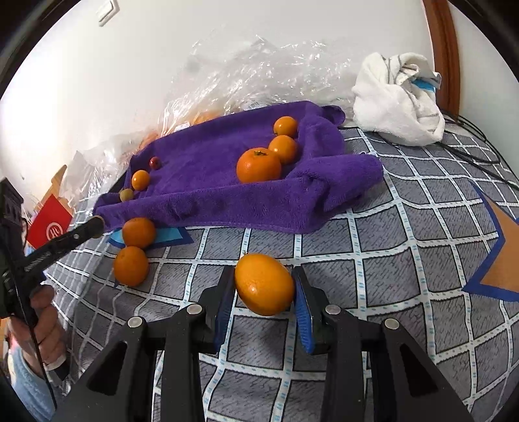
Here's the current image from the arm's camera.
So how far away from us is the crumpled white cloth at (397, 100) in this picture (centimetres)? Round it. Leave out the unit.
15

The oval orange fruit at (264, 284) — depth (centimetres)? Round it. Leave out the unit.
10

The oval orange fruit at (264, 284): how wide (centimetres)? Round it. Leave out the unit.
3

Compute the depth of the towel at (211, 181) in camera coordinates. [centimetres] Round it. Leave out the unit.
23

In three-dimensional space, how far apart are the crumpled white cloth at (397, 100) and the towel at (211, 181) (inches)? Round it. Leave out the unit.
10

